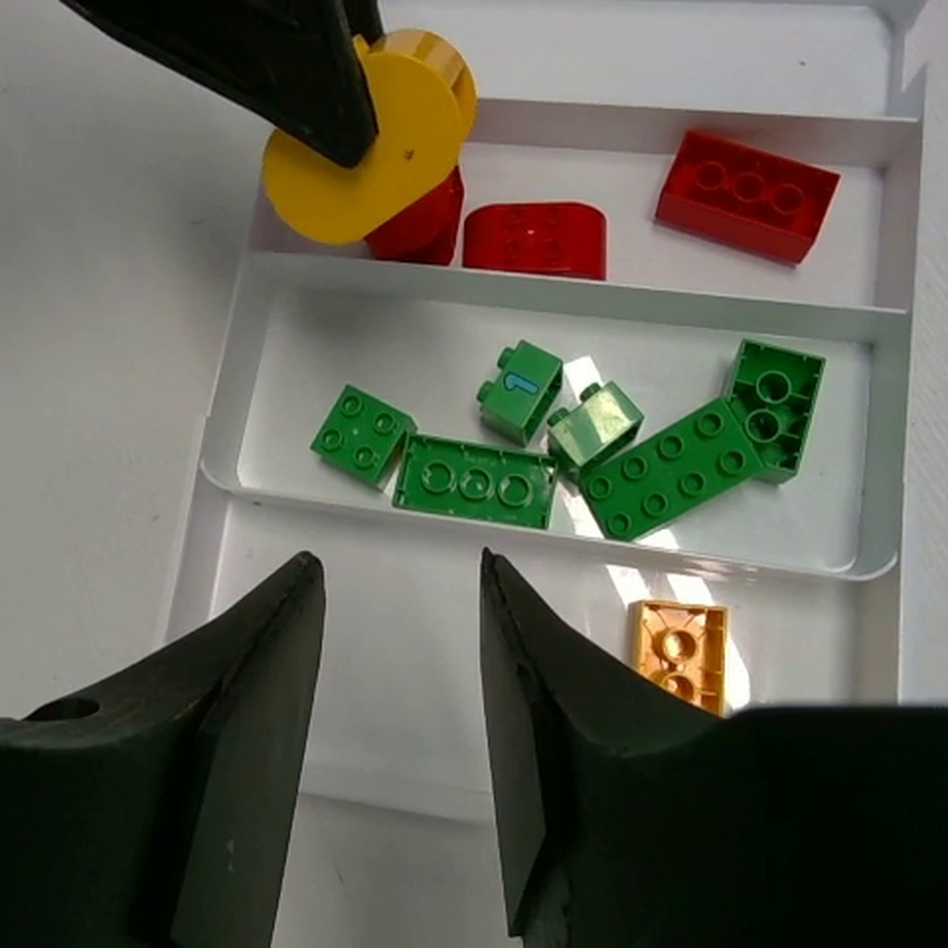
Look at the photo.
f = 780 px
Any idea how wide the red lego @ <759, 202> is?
about 1.5 inches
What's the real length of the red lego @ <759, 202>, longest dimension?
about 2.5 inches
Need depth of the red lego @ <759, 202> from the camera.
about 12.2 inches
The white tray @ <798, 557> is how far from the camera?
about 11.9 inches
